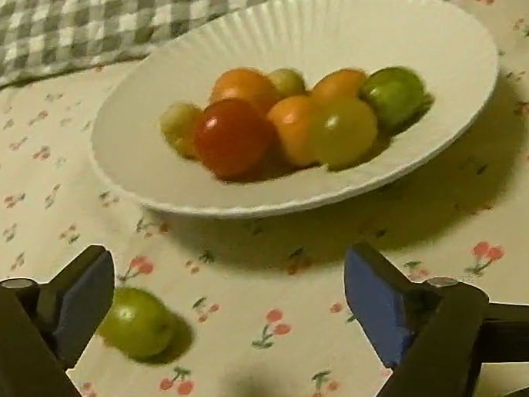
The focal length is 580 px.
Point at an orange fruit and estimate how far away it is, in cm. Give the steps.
Location: (291, 116)
Endpoints: (286, 97), (314, 163)
Span in pixels = sqrt((314 - 286)**2 + (163 - 97)**2) = 72 px
Real span ~ 3.3 cm
Depth = focal length * real span / span in pixels = 580 * 3.3 / 72 = 26.6 cm
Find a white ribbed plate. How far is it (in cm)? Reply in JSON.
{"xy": [359, 28], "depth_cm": 34.4}
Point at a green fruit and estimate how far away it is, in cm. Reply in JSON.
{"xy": [137, 324], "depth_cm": 20.4}
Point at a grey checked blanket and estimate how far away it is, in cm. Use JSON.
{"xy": [73, 4], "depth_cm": 48.4}
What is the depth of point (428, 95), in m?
0.270
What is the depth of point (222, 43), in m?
0.368
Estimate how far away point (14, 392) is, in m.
0.063
